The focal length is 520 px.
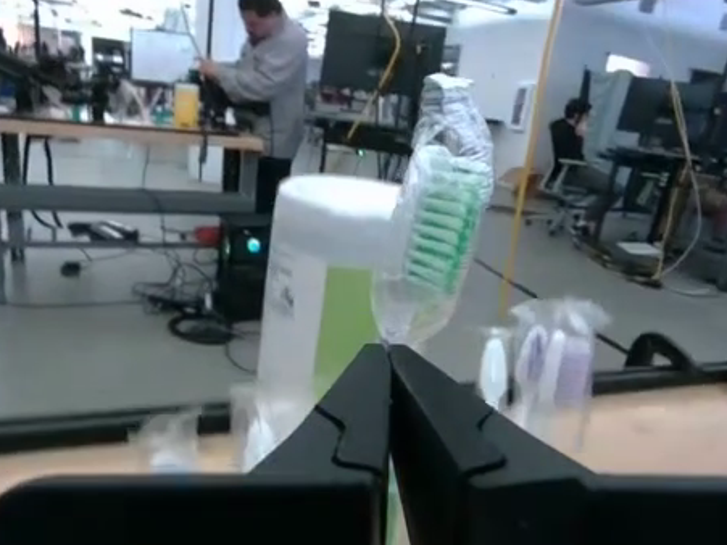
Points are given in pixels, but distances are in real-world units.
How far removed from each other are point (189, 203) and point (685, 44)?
5173 millimetres

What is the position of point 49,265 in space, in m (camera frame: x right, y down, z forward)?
(-1.791, -0.041, 2.863)

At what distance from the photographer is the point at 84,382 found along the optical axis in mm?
1897

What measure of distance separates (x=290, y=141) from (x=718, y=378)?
7.788 feet

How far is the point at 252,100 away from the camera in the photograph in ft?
8.601

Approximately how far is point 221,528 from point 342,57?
9.166 ft

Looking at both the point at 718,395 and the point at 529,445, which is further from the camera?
the point at 718,395

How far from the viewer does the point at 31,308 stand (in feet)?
7.721

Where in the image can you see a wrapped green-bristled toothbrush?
(436,218)

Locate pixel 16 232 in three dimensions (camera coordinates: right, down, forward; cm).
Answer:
(-175.0, -19.9, 252.3)

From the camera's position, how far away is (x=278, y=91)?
2.606m

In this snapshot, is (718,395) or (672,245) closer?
(718,395)

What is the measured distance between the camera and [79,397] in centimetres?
181.0

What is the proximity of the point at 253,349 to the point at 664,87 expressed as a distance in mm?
4078

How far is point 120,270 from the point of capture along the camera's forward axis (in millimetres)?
2953

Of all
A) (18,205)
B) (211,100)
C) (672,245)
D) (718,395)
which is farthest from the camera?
(672,245)

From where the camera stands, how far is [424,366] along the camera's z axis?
0.309 ft

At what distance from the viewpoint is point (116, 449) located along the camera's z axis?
0.378 m
